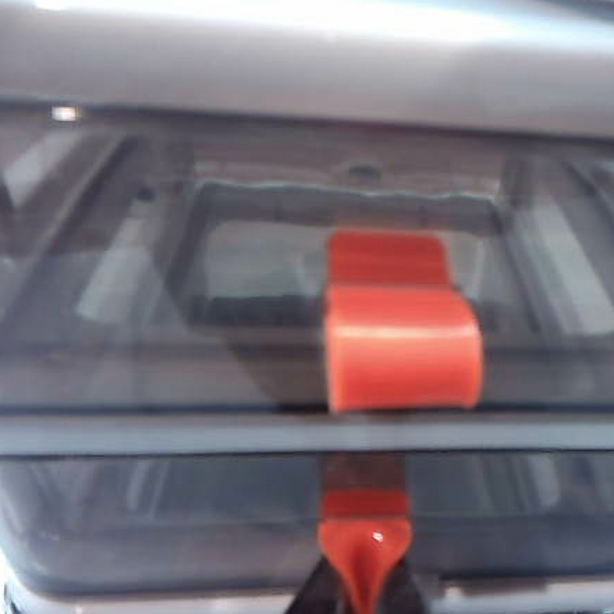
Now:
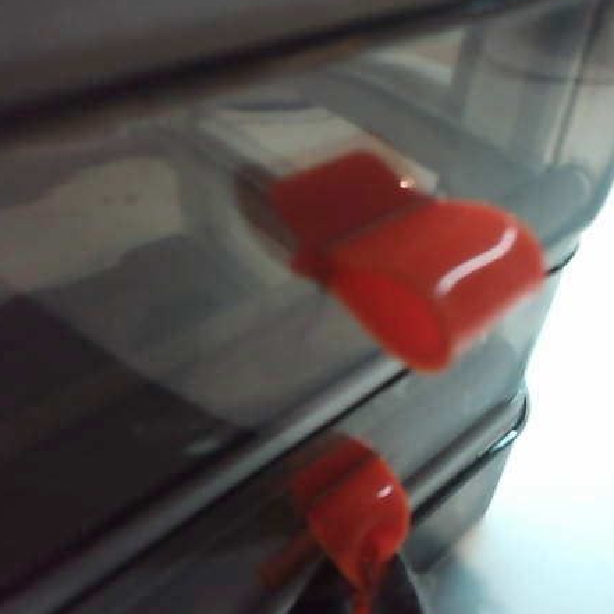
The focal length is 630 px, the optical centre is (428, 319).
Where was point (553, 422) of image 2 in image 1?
out of view
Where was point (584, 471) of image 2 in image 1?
out of view
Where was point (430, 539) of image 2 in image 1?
out of view
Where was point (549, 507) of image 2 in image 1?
out of view
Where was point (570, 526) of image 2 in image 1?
out of view
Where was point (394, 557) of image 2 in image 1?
on the gripper
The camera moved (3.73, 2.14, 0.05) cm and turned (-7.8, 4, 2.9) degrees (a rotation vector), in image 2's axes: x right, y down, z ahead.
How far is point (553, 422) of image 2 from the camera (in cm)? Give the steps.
Same point in image 1: out of view, so can't triangulate
Depth by eye ~ 20.1 cm
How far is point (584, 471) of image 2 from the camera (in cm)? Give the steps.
Same point in image 1: out of view, so can't triangulate
Depth by eye ~ 18.9 cm
